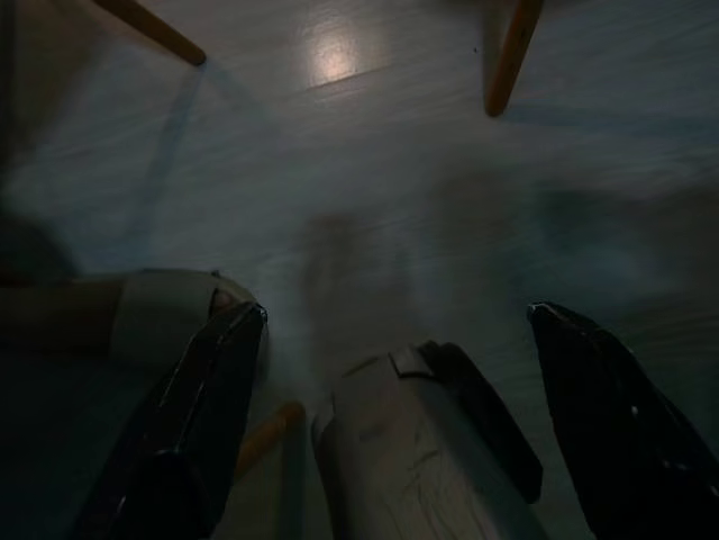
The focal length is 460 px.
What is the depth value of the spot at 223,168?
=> It's about 534 millimetres away.
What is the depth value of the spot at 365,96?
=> It's about 526 millimetres away.
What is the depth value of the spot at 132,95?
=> It's about 565 millimetres away.
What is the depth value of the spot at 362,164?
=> It's about 514 millimetres away.
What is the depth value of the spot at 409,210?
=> It's about 500 millimetres away.
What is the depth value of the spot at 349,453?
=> It's about 160 millimetres away.
